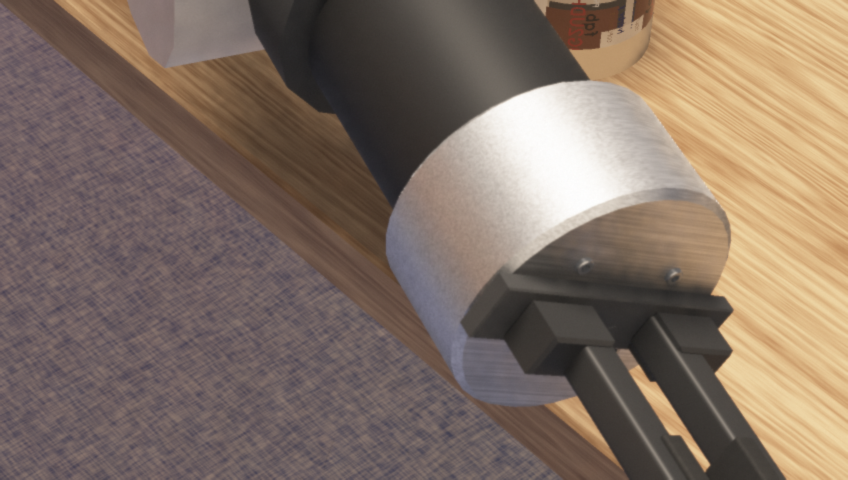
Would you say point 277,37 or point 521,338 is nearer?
point 521,338

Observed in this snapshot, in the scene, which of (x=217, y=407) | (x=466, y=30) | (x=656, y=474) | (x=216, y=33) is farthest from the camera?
(x=217, y=407)

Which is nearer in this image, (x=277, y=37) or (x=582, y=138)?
(x=582, y=138)

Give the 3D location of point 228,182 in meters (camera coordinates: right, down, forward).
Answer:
(-0.072, -0.021, 0.784)

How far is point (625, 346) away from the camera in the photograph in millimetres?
554

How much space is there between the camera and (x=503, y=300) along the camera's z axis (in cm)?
51.1

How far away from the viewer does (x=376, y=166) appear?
1.877 ft

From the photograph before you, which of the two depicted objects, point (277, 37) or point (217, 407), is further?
point (217, 407)

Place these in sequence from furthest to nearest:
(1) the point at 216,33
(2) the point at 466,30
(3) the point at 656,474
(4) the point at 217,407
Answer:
1. (4) the point at 217,407
2. (1) the point at 216,33
3. (2) the point at 466,30
4. (3) the point at 656,474

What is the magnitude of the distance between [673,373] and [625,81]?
280 millimetres

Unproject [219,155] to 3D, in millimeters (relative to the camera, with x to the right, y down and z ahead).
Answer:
(-75, -31, 780)

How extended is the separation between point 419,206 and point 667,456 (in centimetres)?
9.2

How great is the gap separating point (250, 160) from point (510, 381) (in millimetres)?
237

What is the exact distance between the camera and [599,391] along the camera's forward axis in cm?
51.2

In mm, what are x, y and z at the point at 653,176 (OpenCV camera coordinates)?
(57, -16, 524)

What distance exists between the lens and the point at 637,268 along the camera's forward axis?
54.0cm

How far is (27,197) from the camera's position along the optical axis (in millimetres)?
1962

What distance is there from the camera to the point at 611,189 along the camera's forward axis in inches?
20.34

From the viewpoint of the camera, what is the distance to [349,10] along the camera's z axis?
0.579m

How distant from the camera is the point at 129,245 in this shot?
1919 millimetres

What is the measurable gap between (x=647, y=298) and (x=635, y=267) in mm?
10

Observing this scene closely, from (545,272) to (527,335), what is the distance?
17 mm

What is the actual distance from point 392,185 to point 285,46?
5.9 centimetres
